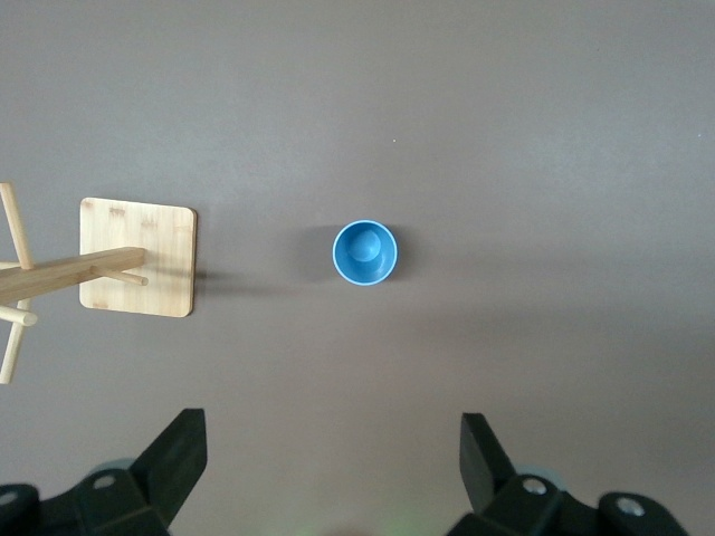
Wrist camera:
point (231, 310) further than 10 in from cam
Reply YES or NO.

YES

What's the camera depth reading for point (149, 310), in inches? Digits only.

25

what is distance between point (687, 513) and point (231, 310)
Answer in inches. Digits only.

31

